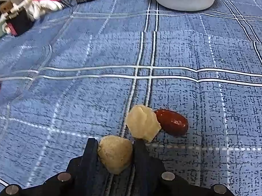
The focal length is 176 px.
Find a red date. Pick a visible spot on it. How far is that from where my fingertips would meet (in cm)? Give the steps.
Where the fingertips would meet: at (115, 147), depth ≈ 12.9 cm
Red date: at (172, 123), depth ≈ 12.3 cm
Forward = object depth − fingertip depth = 12.3 − 12.9 = -0.6 cm
Right of the fingertips ≈ 4.2 cm
Down from the fingertips ≈ -1.9 cm
Distance = √(forward² + right² + down²) = √((-0.6)² + 4.2² + (-1.9)²) = 4.6 cm
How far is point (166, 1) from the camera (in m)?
0.247
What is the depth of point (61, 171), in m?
0.133
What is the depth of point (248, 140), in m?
0.109
